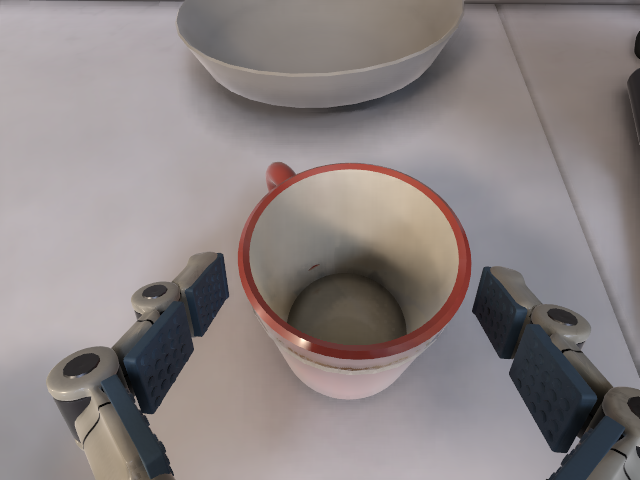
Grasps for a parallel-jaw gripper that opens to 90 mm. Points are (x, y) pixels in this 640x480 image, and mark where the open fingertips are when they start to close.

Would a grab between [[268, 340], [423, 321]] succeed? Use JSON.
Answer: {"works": true}

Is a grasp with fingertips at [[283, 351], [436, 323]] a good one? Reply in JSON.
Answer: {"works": false, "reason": "too_narrow"}

